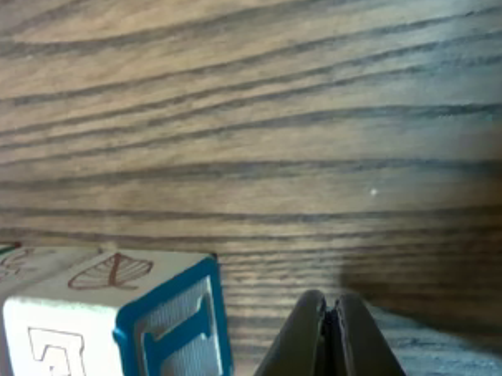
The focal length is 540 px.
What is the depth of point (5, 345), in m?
0.11
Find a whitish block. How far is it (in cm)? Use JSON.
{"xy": [118, 337], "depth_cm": 9.4}
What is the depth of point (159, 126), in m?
0.12
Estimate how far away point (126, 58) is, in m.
0.12
